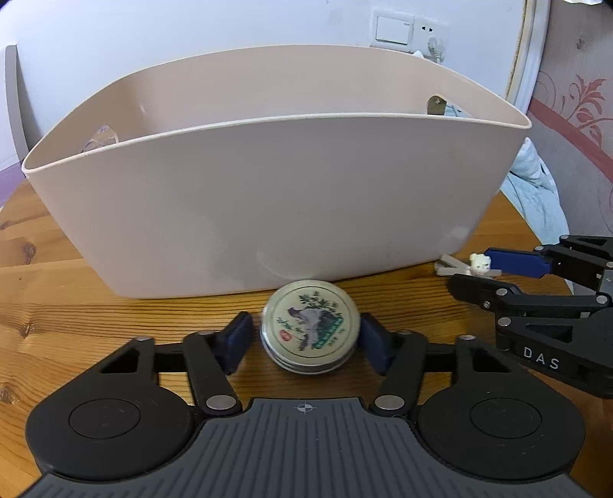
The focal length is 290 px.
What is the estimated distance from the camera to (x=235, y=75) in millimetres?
232

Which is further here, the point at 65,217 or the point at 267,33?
the point at 267,33

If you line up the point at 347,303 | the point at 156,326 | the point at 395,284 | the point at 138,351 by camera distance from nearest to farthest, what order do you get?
the point at 138,351
the point at 347,303
the point at 156,326
the point at 395,284

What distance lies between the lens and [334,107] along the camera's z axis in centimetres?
27.3

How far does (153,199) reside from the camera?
10.0 cm

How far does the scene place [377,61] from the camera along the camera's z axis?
23.9 cm

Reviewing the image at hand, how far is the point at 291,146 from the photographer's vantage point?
92 mm

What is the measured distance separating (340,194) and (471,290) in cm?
10.6

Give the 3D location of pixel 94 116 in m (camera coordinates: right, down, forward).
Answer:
(-0.166, -0.106, 0.161)

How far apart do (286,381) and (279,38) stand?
1.776 ft

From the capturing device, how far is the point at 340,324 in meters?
0.14

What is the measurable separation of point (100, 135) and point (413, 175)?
0.794 ft

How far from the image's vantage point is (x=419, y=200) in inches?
5.01

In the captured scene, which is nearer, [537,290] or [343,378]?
[343,378]

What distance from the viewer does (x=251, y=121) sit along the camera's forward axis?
0.08 metres

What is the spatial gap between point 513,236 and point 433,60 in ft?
1.51

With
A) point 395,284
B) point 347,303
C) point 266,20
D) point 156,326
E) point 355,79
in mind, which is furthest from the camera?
point 266,20

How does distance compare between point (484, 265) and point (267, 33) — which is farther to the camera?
point (267, 33)

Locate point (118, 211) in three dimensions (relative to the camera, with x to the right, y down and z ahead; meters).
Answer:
(-0.079, -0.017, 0.101)

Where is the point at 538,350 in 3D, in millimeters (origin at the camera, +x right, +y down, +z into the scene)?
(100, 43, 87)

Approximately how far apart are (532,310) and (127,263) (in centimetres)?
21.1

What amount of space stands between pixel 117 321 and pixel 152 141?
14.3 cm

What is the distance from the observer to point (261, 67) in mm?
231
